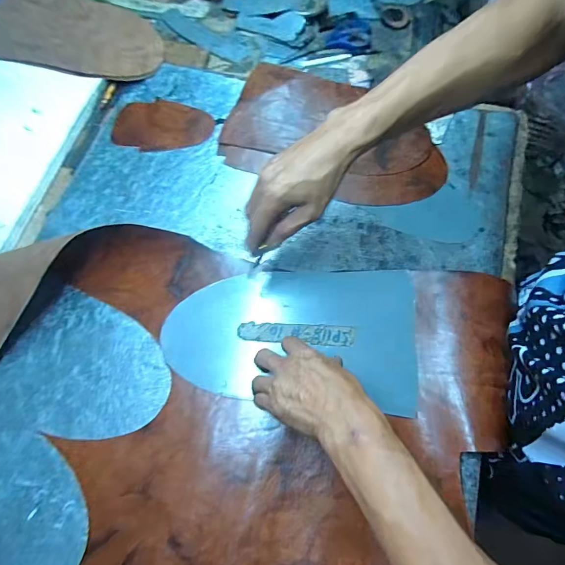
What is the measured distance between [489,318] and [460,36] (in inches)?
11.41

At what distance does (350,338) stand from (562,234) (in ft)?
4.93

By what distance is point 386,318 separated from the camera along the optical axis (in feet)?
1.46

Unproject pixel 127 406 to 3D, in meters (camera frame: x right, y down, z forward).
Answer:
(-0.184, 0.147, 0.428)

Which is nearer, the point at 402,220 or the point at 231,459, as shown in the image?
the point at 231,459

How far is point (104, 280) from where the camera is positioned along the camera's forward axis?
0.48 metres

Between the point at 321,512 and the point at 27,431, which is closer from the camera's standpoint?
the point at 321,512

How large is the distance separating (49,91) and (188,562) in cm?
70.0

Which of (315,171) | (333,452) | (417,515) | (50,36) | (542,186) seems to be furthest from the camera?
(542,186)

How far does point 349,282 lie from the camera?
0.47 metres

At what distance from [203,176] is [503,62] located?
391 mm

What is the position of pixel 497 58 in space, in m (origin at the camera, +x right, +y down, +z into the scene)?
(0.189, -0.197, 0.315)

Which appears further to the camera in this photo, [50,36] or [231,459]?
[50,36]

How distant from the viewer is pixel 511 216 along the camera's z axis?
48.9 cm

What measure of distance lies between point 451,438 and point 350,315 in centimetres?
17.4

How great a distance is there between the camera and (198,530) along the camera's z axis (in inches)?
14.77

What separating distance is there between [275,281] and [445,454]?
0.913 feet

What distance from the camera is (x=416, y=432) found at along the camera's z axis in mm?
401

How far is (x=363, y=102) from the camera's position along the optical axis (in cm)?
34.0

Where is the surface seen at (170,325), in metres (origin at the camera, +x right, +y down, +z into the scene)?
(-0.144, 0.055, 0.465)

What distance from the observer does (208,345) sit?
0.45m

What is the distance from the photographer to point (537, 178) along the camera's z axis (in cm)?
150.5

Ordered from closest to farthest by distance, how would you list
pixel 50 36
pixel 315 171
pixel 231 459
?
pixel 315 171 → pixel 231 459 → pixel 50 36
